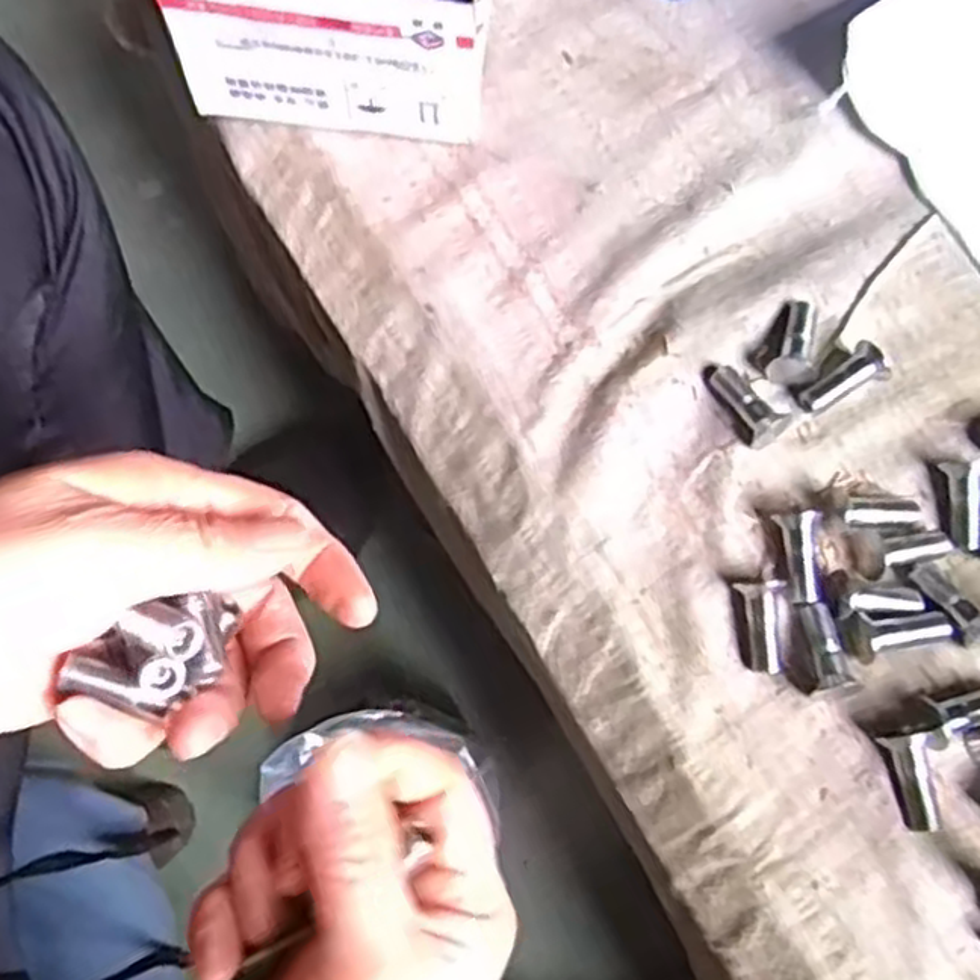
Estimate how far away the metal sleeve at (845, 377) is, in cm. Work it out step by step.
Opposite edges: (794, 400), (881, 350)
Real span ≈ 4.1 cm
Apparent span = √((881 − 794)² + (400 − 350)²) = 100 px
Focal length ≈ 970 px
Distance = focal length × real span / apparent span = 970 × 4.1 / 100 = 39.8 cm
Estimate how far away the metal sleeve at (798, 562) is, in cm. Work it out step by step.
Opposite edges: (795, 512), (816, 602)
Real span ≈ 3.6 cm
Apparent span = √((816 − 795)² + (602 − 512)²) = 92 px
Distance = focal length × real span / apparent span = 970 × 3.6 / 92 = 38.0 cm
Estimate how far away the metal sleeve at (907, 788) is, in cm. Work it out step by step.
Opposite edges: (901, 735), (914, 831)
Real span ≈ 3.5 cm
Apparent span = √((914 − 901)² + (831 − 735)²) = 97 px
Distance = focal length × real span / apparent span = 970 × 3.5 / 97 = 35.0 cm
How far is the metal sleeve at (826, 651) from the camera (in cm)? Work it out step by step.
Opposite edges: (798, 603), (828, 690)
Real span ≈ 3.5 cm
Apparent span = √((828 − 798)² + (690 − 603)²) = 92 px
Distance = focal length × real span / apparent span = 970 × 3.5 / 92 = 36.9 cm
